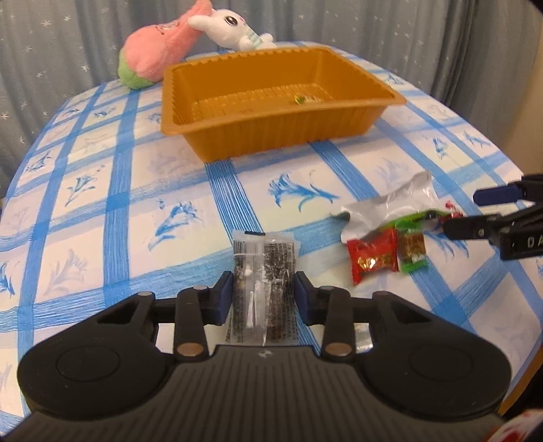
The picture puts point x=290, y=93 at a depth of 36.6 centimeters.
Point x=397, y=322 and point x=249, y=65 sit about 38.8 centimeters from each other.
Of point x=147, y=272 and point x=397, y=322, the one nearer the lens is point x=397, y=322.
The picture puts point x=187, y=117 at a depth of 28.6 centimeters.
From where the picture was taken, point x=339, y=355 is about 5.7 centimeters away.
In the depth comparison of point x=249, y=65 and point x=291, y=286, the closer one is point x=291, y=286.
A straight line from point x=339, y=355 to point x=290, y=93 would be 38.4 centimeters long.
